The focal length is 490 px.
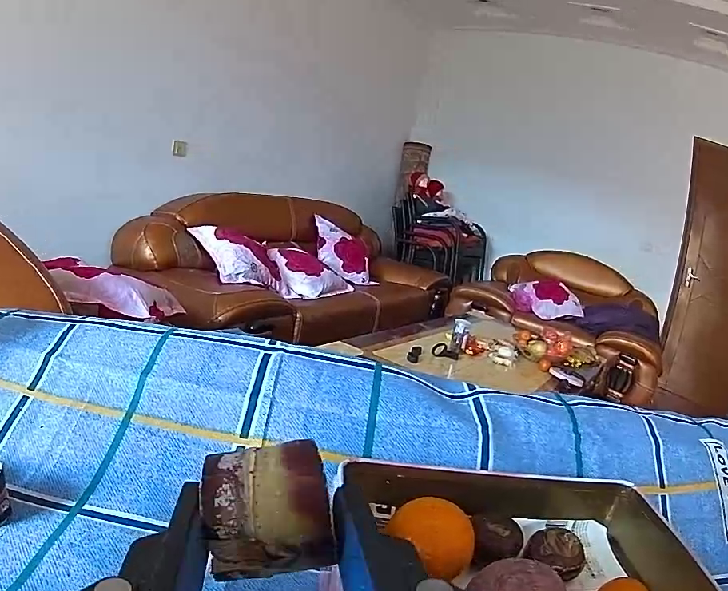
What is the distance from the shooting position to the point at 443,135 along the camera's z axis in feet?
14.339

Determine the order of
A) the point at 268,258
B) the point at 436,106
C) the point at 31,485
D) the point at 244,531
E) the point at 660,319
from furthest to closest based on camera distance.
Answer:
the point at 436,106 → the point at 660,319 → the point at 268,258 → the point at 31,485 → the point at 244,531

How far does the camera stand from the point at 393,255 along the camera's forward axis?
421.2 cm

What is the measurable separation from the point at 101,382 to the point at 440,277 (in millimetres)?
3321

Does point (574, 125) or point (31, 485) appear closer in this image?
point (31, 485)

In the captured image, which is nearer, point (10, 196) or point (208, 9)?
point (10, 196)

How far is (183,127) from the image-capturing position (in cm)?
252.8

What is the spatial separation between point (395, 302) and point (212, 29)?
6.441ft

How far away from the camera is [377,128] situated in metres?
4.039

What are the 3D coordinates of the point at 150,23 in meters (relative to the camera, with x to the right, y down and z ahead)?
(-1.045, -1.524, 2.184)

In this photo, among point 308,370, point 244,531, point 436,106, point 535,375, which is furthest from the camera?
point 436,106

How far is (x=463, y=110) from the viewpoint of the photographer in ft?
13.987

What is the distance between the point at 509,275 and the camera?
3.705 metres

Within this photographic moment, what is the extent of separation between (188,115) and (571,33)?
329.9 centimetres

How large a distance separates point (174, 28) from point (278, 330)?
180.8 centimetres

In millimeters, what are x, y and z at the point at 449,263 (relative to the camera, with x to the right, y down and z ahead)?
(675, -255, 3831)

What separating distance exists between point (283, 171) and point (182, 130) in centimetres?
85.3

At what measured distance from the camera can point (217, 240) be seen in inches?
88.44

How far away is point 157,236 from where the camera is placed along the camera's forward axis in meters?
2.237

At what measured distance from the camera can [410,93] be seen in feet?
14.322

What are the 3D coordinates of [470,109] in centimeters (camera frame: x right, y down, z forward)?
(102.3, -171.7, 423.7)

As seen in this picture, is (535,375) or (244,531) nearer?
(244,531)

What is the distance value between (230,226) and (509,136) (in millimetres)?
2727
